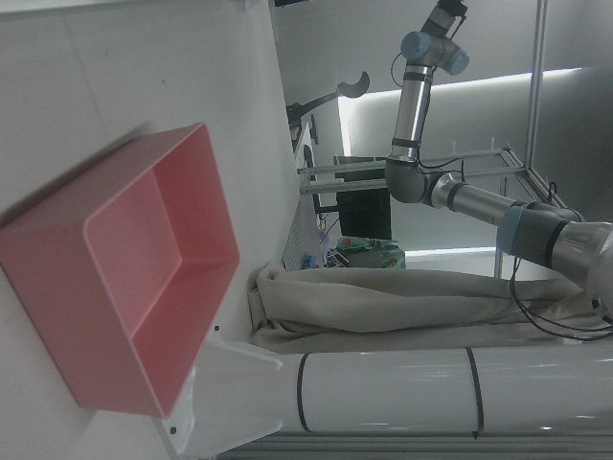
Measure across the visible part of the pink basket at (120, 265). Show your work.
Actual size ≈ 25.5 cm
Edges: (89, 170), (194, 360)
Apparent size = √((194 − 89)² + (360 − 170)²) = 217 px
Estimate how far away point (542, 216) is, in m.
0.99
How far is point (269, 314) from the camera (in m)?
1.08
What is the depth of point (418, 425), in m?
0.66
